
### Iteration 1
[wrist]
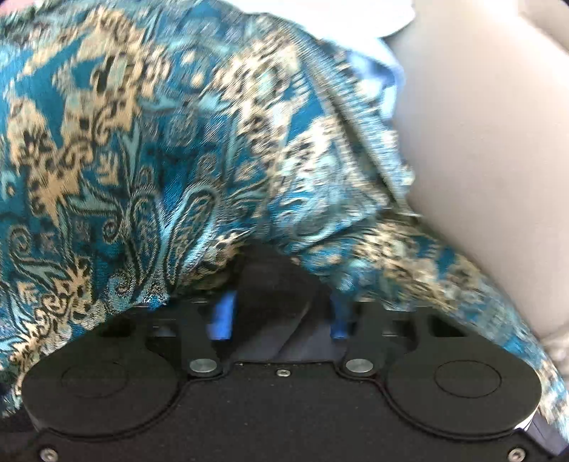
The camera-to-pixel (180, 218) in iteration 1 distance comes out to 4.6 inches.

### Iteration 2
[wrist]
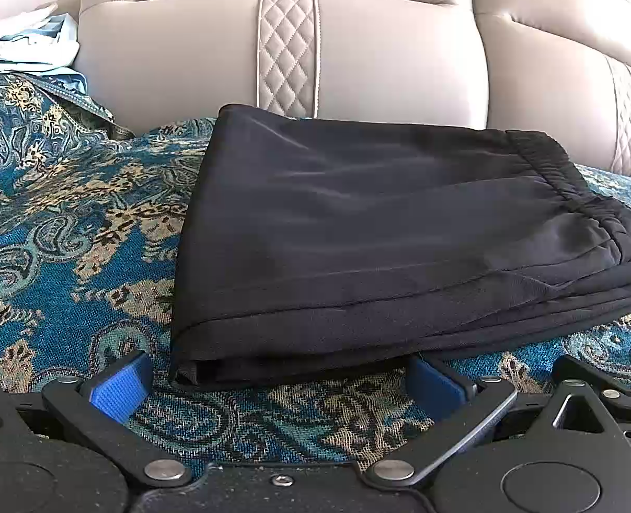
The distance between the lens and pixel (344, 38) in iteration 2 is 19.2 inches.
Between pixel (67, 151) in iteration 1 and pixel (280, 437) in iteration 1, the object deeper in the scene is pixel (67, 151) in iteration 1.
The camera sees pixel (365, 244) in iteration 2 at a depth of 6.9 inches.
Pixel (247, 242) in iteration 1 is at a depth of 5.7 inches.
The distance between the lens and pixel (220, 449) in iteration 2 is 4.6 inches.
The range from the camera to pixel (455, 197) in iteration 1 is 7.1 inches.
